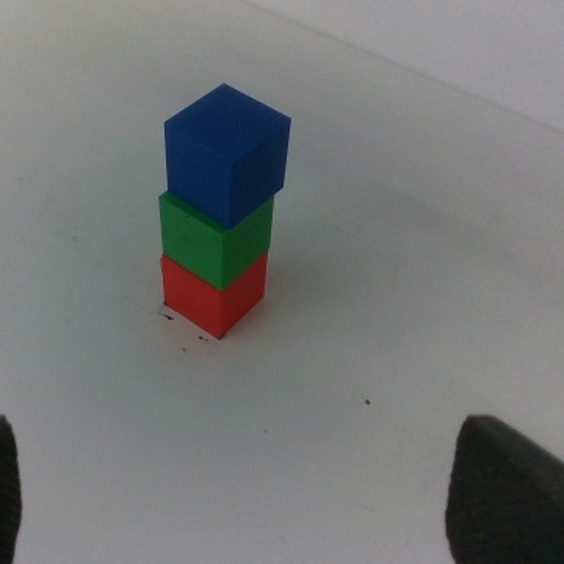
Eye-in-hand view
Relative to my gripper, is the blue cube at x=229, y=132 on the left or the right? Right.
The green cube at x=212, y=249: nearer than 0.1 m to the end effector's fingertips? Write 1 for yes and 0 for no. 0
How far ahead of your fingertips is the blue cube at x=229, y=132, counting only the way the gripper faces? 277 mm.
